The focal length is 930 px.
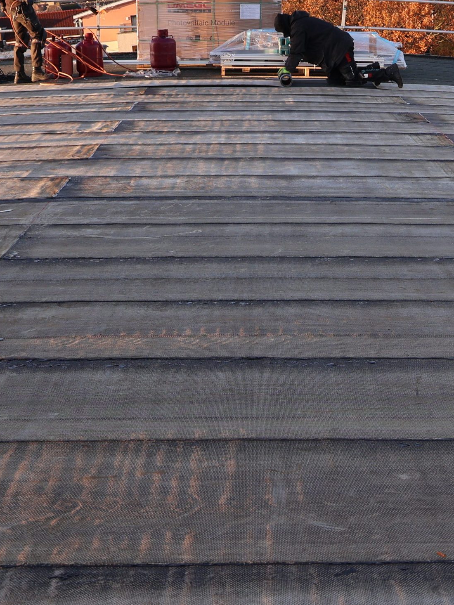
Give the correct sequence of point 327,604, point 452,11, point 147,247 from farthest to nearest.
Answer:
1. point 452,11
2. point 147,247
3. point 327,604

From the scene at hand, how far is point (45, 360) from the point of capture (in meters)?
3.50

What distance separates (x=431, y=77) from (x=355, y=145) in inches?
305

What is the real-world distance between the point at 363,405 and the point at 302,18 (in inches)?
354

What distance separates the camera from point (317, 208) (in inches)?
224

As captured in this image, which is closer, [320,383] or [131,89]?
[320,383]

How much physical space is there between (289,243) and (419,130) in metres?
4.01

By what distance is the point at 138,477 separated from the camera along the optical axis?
270 centimetres

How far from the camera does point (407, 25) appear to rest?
5644cm

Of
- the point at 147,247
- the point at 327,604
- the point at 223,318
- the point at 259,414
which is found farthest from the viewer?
the point at 147,247

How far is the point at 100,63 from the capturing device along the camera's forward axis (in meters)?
12.8

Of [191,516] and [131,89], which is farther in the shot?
[131,89]

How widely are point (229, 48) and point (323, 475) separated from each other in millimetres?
11396

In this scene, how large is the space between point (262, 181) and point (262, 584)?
4362mm

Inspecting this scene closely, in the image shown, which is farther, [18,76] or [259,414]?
[18,76]

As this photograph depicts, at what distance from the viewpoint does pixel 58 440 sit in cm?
291

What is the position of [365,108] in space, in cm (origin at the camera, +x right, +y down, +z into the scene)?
(145, -203, 985)

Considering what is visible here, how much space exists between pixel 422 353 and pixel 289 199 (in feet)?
8.12

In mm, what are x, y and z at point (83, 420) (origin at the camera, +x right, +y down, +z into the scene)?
(-475, 389, 3047)

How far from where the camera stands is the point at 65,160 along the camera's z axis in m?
7.14

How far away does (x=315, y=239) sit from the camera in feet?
16.6

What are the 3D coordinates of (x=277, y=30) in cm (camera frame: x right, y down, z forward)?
(64, -341, 1175)

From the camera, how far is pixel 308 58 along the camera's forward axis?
11688 millimetres
